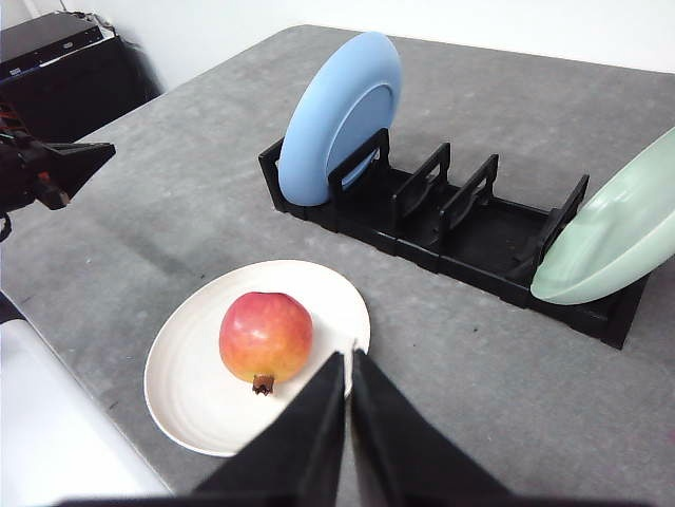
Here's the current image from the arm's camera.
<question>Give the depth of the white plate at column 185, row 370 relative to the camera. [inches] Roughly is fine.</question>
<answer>I'd estimate 17 inches.</answer>
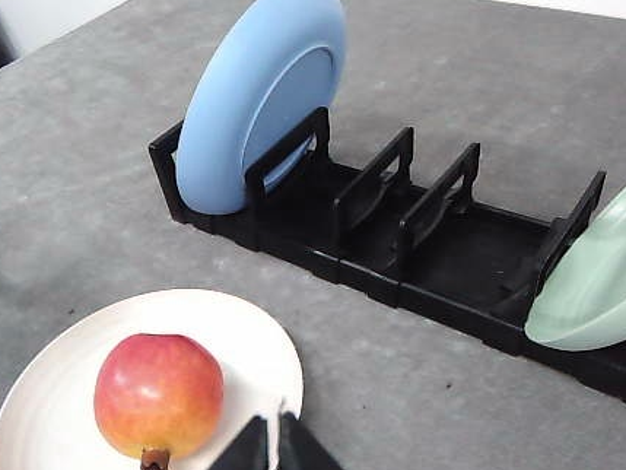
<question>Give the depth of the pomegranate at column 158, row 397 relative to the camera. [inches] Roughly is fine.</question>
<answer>I'd estimate 15 inches.</answer>
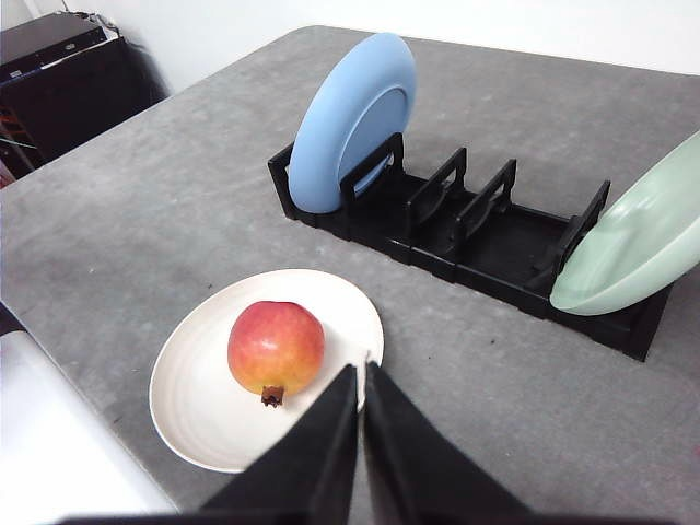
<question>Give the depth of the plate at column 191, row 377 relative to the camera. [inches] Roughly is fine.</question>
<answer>I'd estimate 17 inches.</answer>
